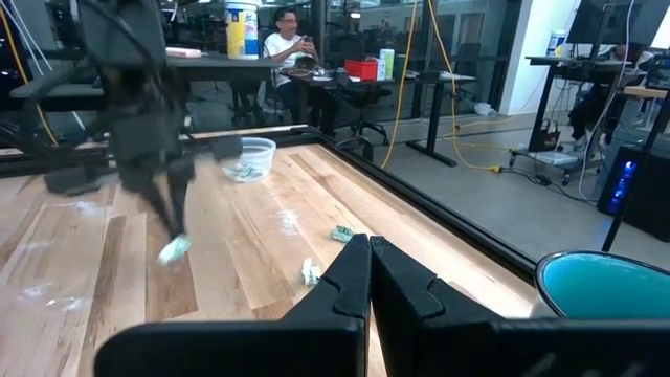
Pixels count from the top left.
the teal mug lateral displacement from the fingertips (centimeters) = 16.5 right
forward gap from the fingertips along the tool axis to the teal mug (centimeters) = 9.8
